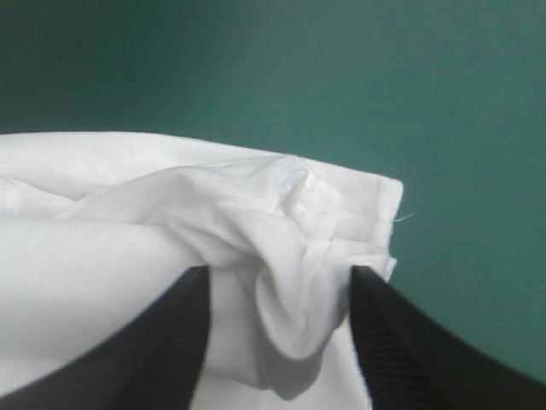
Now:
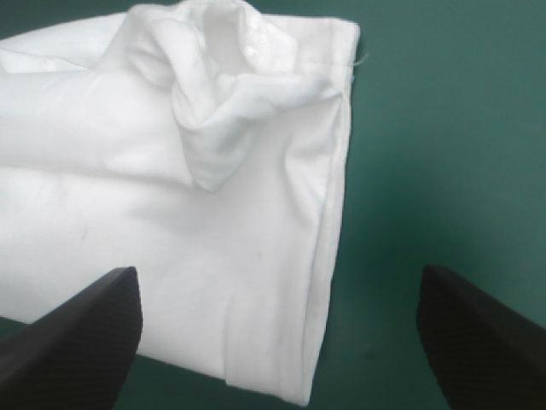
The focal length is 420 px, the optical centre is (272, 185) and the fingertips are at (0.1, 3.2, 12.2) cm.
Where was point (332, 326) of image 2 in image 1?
out of view
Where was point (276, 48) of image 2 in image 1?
[325, 205]
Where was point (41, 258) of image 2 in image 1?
out of view
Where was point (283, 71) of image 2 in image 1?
[330, 227]
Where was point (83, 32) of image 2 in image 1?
[59, 150]
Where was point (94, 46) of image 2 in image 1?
[77, 170]
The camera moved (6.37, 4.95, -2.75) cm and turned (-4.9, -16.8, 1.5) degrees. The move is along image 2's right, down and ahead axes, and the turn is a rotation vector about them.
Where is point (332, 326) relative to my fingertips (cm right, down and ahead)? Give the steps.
In image 1: out of view, so can't triangulate
Depth: about 18.7 cm
Right of the camera = (x - centre x) * depth / focal length = (332 - 272) * 18.7 / 420 = 2.7 cm
Down from the camera = (y - centre y) * depth / focal length = (326 - 185) * 18.7 / 420 = 6.3 cm
Offset = (right, down, depth) - fingertips = (2.7, 6.3, 18.7) - (0.1, 3.2, 12.2) = (2.6, 3.1, 6.5) cm
Between the fingers? no
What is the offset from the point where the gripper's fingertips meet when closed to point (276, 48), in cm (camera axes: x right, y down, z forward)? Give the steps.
In image 1: (325, 205)
Lens distortion: small
With the camera's turn undone = (325, 205) rotated by (4.9, 16.8, -1.5) degrees = (459, 166)
Parallax in x = 459 - 276 = 183 px
Pixels from centre = 459 - 272 = 187 px
Depth = (focal length * move right - pixels from centre * move ahead) / parallax = (420 * 6.37 - 187 * (-2.75)) / 183 = (2675.4 - (-514.25)) / 183 = 3189.65 / 183 = 17.4 cm
Right of the camera = (x - centre x) * depth / focal length = (276 - 272) * 17.4 / 420 = 0.2 cm
Down from the camera = (y - centre y) * depth / focal length = (48 - 185) * 17.4 / 420 = -5.7 cm
Offset = (right, down, depth) - fingertips = (0.2, -5.7, 17.4) - (0.1, 3.2, 12.2) = (0.1, -8.9, 5.2) cm
Between the fingers? no
